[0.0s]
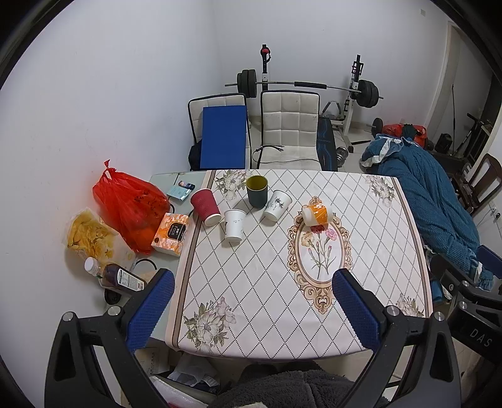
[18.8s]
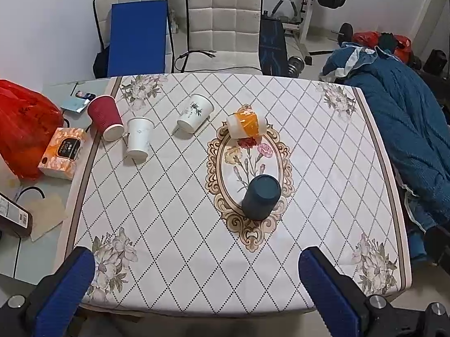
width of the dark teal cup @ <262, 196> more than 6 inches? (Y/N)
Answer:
N
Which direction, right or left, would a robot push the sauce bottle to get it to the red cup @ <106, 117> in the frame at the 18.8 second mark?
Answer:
right
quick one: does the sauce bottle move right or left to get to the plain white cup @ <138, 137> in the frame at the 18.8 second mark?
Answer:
right
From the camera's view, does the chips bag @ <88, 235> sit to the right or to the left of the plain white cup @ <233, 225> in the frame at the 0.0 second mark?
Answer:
left
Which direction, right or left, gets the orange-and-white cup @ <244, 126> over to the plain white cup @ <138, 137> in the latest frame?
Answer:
left
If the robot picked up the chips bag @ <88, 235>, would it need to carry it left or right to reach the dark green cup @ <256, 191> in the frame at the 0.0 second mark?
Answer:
right
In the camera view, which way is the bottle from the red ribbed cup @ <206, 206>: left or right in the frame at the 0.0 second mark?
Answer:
left
